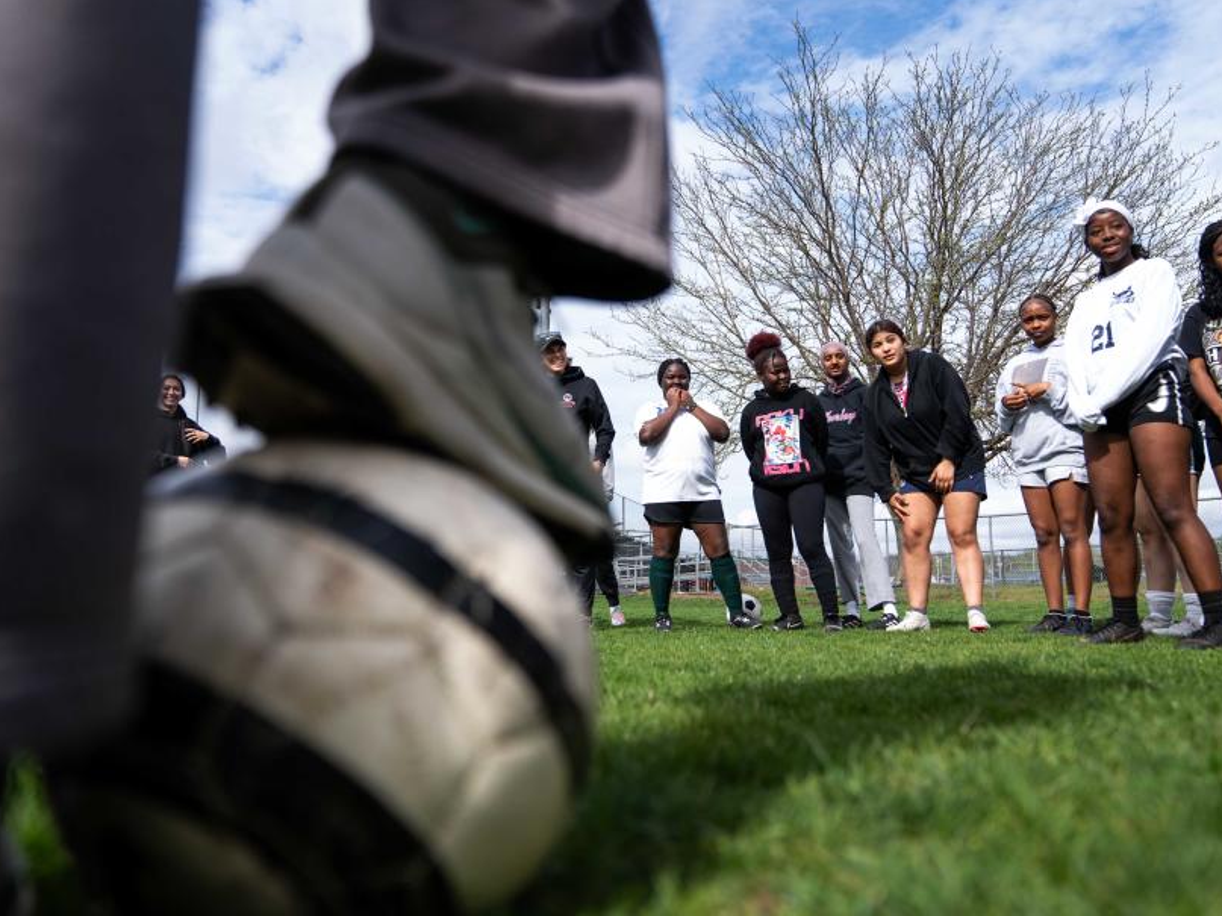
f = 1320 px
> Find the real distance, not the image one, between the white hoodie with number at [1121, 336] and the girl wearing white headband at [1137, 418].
0.33 metres
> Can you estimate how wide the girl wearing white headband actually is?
0.41 metres
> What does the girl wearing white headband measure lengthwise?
1.69 metres
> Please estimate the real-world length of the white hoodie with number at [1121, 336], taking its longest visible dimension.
0.67 metres
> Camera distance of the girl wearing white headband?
4.77 metres
